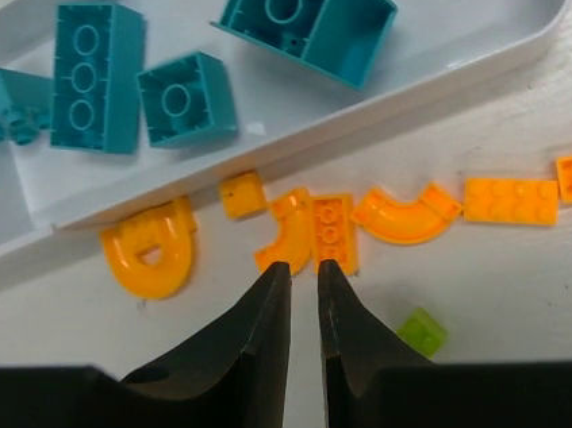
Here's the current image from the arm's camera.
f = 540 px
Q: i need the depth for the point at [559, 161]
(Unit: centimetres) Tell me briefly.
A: 17.8 cm.
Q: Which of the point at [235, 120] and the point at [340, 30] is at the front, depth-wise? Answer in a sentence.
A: The point at [340, 30] is closer to the camera.
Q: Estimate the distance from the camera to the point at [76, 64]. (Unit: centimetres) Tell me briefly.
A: Depth: 24.3 cm.
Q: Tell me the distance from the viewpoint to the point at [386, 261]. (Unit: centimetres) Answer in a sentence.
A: That's 21.6 cm.
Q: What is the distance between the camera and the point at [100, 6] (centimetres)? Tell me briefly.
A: 22.7 cm.
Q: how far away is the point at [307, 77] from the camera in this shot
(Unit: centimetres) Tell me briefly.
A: Somewhere near 21.9 cm.
